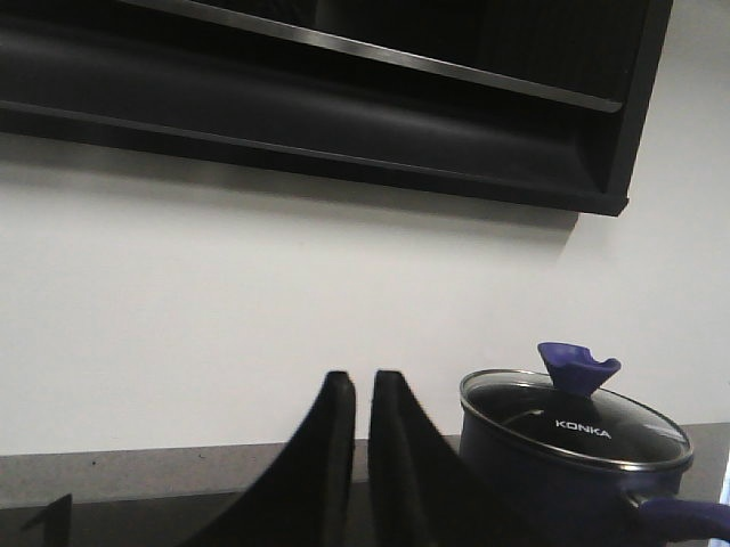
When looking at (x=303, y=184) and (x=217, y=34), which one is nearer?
(x=217, y=34)

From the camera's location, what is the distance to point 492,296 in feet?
2.27

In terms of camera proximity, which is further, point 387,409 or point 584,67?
point 584,67

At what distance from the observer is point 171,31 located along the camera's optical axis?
1.528 ft

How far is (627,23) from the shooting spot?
62.8 centimetres

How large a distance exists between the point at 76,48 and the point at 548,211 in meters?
0.53

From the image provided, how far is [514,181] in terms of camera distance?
60.4cm

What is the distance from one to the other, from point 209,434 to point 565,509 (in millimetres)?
378

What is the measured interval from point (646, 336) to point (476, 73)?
0.47m

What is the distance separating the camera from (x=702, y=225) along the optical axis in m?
0.79

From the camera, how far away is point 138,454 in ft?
1.85

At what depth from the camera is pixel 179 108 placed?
0.47 metres

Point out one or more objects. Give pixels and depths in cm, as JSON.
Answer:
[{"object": "blue knob", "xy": [578, 367], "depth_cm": 40.4}]

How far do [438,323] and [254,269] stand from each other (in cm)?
23.2

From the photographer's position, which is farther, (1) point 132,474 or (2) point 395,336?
(2) point 395,336

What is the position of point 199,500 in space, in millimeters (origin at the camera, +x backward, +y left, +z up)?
(-506, 148, -224)

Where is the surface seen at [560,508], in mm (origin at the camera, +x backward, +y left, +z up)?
(-362, -124, -165)

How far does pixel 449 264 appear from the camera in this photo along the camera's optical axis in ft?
2.18
